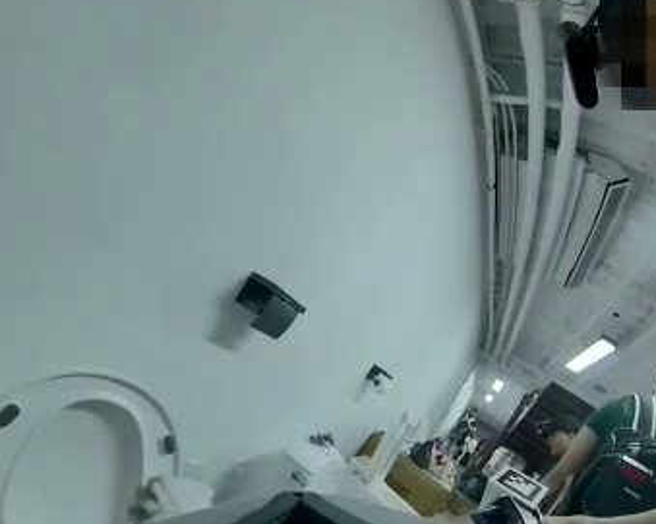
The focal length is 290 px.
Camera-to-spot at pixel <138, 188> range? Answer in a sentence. The camera is 22.1 inches from the spot at pixel <138, 188>.
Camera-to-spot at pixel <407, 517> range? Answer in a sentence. The camera is 2.7 inches from the spot at pixel <407, 517>.
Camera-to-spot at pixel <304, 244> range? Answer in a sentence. The camera is 38.8 inches from the spot at pixel <304, 244>.
